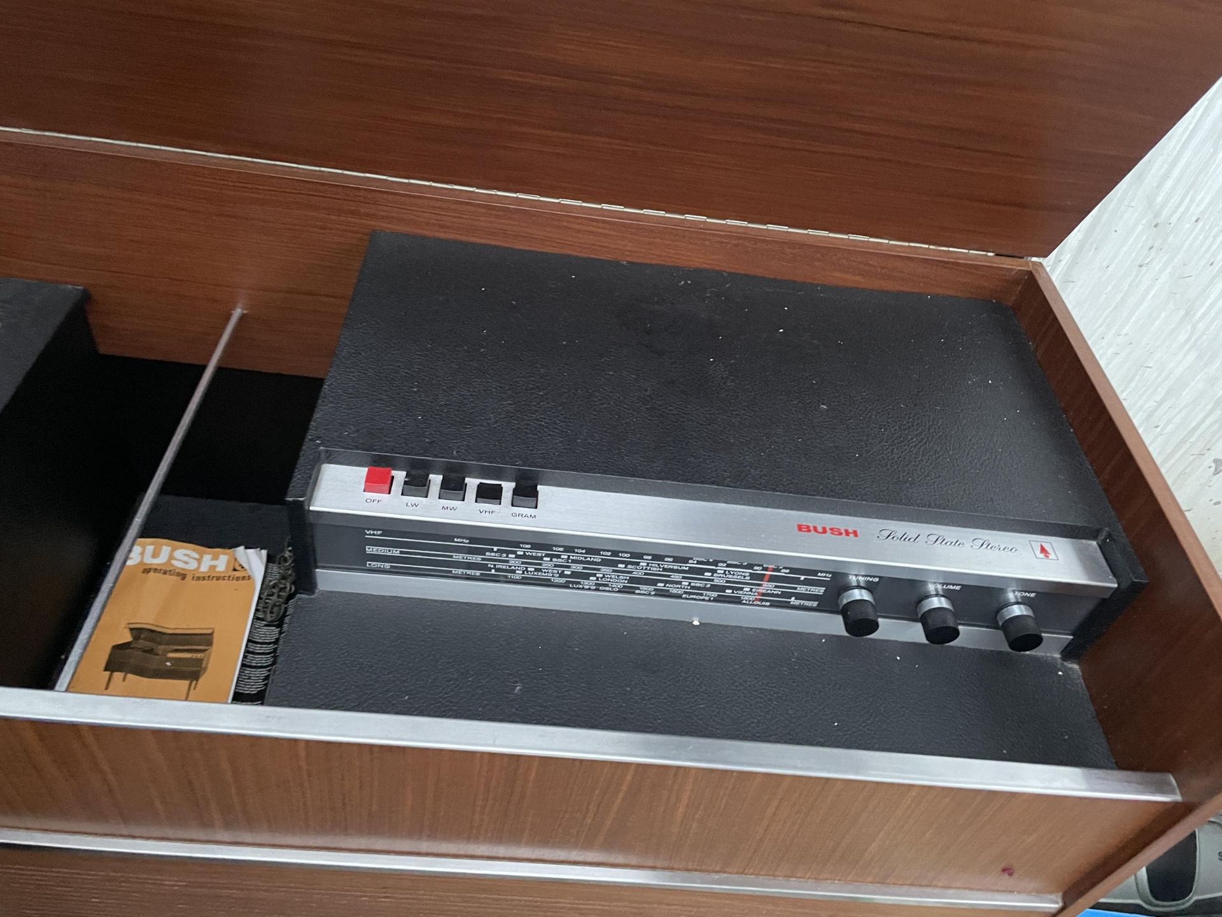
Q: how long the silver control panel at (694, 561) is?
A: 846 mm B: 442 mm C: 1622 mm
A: B
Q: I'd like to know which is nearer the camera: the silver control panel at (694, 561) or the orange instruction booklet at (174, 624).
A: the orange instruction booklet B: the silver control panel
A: B
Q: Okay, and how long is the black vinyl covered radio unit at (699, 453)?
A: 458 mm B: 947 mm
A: A
